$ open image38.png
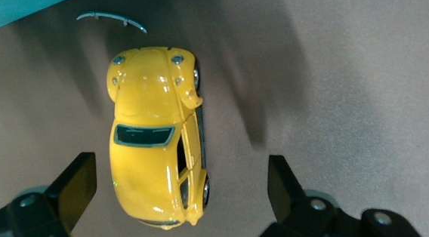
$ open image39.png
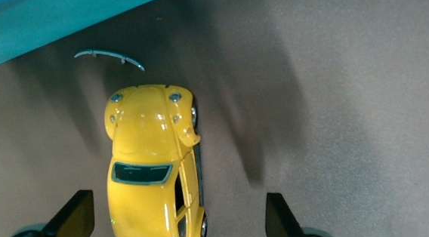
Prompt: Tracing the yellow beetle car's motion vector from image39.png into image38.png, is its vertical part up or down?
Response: up

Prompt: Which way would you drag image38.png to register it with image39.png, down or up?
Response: down

